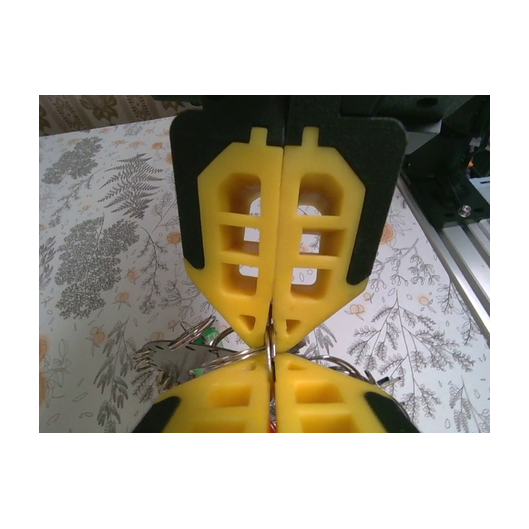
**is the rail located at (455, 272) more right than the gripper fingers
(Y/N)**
Y.

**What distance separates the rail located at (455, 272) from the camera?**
287mm.

